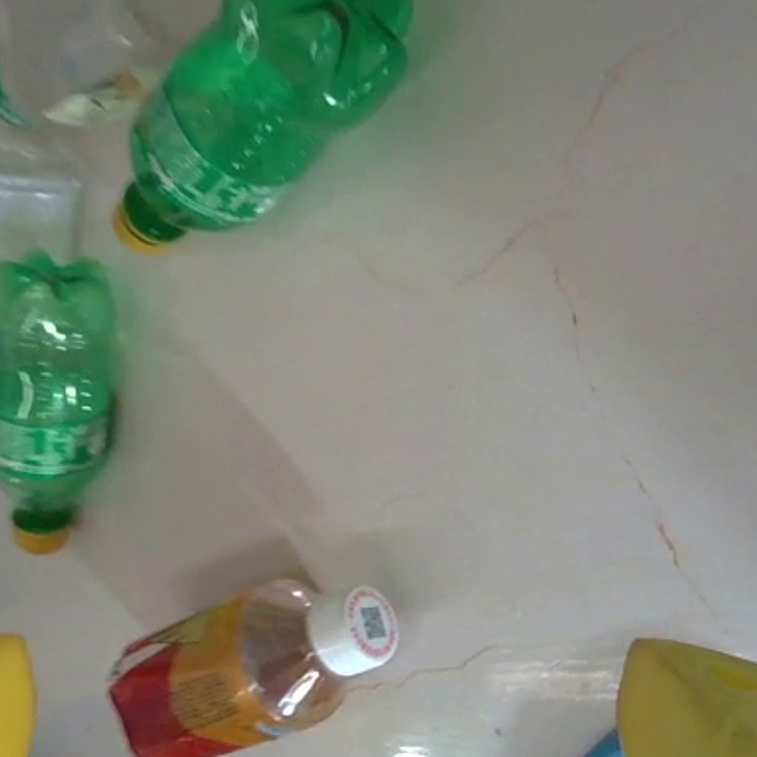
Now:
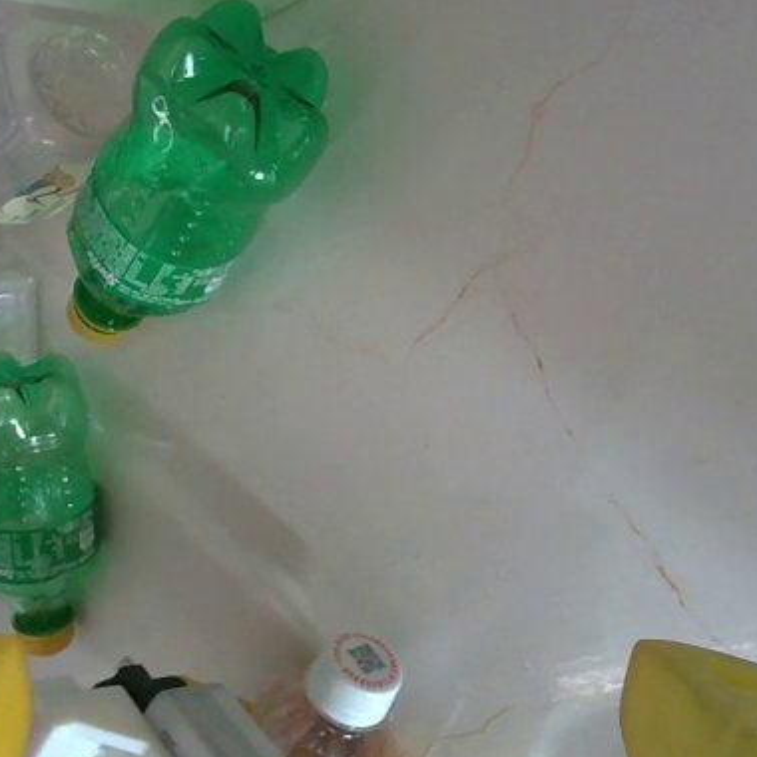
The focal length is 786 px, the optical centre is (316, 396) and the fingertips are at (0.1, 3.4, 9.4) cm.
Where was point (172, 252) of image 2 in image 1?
[234, 164]
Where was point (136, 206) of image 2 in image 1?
[208, 113]
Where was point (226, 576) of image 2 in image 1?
[226, 497]
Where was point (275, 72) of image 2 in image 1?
[364, 0]
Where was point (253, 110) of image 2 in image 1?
[341, 32]
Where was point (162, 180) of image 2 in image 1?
[238, 90]
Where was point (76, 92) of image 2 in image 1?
out of view
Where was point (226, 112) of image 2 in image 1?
[314, 30]
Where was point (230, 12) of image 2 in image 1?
out of view
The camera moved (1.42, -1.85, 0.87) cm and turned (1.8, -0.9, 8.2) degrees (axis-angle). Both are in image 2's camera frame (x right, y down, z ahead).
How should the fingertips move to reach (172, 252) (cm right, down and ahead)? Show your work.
Same point in image 1: (234, 164)
Lens distortion: small
With the camera's turn undone = (234, 164) rotated by (-1.8, 0.9, -8.2) degrees = (217, 204)
Disparity in y = 204 - 252 = -48 px
Pixels from centre = 204 - 396 = -192 px
Depth = (focal length * move down - pixels from centre * move ahead) / disparity = (786 * (-1.85) - (-192) * 0.87) / (-48) = (-1454.1 - (-167.04)) / (-48) = -1287.06 / (-48) = 26.8 cm
Right of the camera = (x - centre x) * depth / focal length = (172 - 316) * 26.8 / 786 = -4.9 cm
Down from the camera = (y - centre y) * depth / focal length = (252 - 396) * 26.8 / 786 = -4.9 cm
From the fingertips = (right, down, depth) - fingertips = (-4.9, -4.9, 26.8) - (0.1, 3.4, 9.4) = (-5.0, -8.3, 17.4) cm
Is that point where the fingertips would close? no
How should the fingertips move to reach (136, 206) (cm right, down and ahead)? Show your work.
Same point in image 1: (208, 113)
Lens distortion: small
With the camera's turn undone = (208, 113) rotated by (-1.8, 0.9, -8.2) degrees = (185, 158)
Disparity in x = 185 - 136 = 49 px
Pixels from centre = 185 - 316 = -131 px
Depth = (focal length * move right - pixels from centre * move ahead) / disparity = (786 * 1.42 - (-131) * 0.87) / 49 = (1116.12 - (-113.97)) / 49 = 1230.09 / 49 = 25.1 cm
Right of the camera = (x - centre x) * depth / focal length = (136 - 316) * 25.1 / 786 = -5.7 cm
Down from the camera = (y - centre y) * depth / focal length = (206 - 396) * 25.1 / 786 = -6.1 cm
From the fingertips = (right, down, depth) - fingertips = (-5.7, -6.1, 25.1) - (0.1, 3.4, 9.4) = (-5.8, -9.5, 15.7) cm
Is that point where the fingertips would close? no
